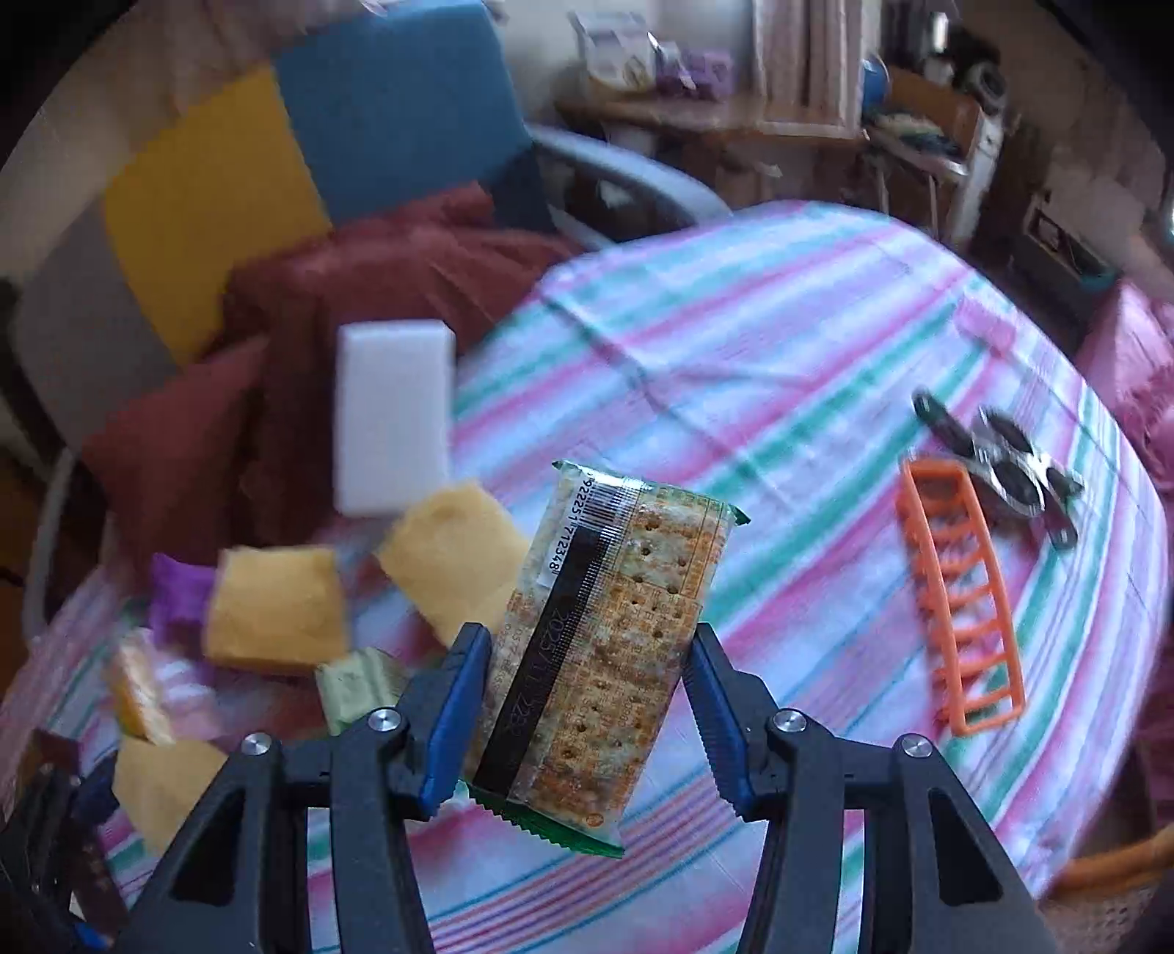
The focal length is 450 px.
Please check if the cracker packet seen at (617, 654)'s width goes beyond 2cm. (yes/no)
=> yes
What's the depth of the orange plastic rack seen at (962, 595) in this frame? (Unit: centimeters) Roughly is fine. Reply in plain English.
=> In this image, the depth of the orange plastic rack seen at (962, 595) is roughly 17cm.
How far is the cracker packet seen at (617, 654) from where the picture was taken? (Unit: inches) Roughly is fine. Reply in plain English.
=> The cracker packet seen at (617, 654) appears at a camera distance of 4in.
